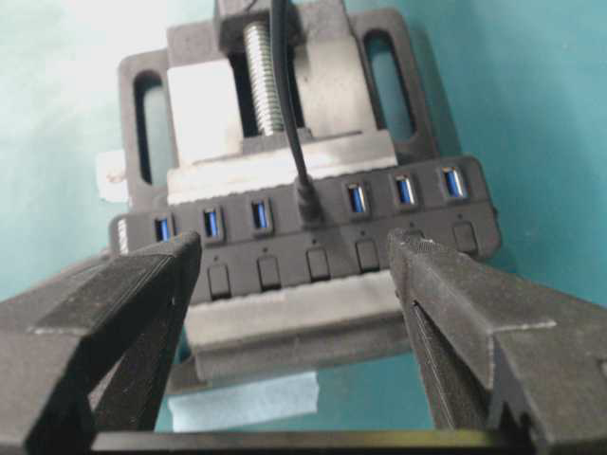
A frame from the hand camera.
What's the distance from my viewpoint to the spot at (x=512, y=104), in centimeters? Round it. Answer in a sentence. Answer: The distance from the camera to the spot at (x=512, y=104) is 33 centimeters.
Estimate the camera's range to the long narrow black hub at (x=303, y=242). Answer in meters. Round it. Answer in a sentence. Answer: The long narrow black hub at (x=303, y=242) is at a depth of 0.26 meters.
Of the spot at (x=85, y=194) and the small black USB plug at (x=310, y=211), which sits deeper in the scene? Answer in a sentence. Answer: When the spot at (x=85, y=194) and the small black USB plug at (x=310, y=211) are compared by camera distance, the farther is the spot at (x=85, y=194).
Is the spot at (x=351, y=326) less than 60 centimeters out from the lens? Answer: Yes.
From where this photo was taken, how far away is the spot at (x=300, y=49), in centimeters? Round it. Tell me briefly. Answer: The spot at (x=300, y=49) sits 32 centimeters from the camera.
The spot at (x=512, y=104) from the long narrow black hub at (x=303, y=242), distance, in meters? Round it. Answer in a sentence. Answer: Between the spot at (x=512, y=104) and the long narrow black hub at (x=303, y=242), the distance is 0.15 meters.
